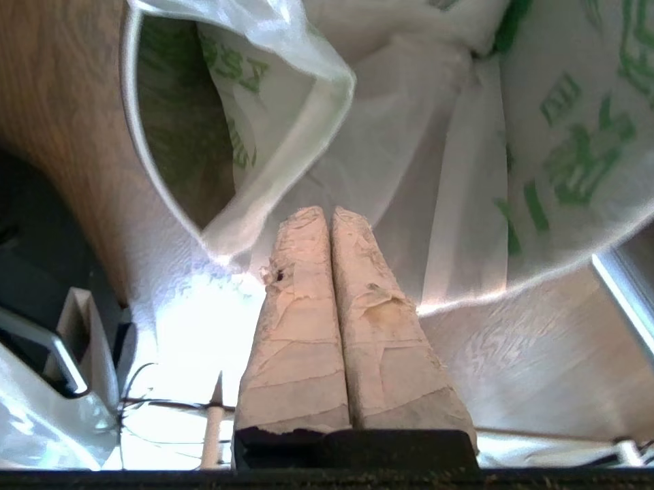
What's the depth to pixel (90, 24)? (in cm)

38.9 cm

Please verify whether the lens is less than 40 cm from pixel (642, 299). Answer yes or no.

Yes

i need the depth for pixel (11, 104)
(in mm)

441 mm

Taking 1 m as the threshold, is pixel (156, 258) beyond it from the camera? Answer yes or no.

No

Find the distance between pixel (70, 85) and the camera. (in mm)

430 mm

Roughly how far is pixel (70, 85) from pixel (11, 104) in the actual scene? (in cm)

7.6 cm

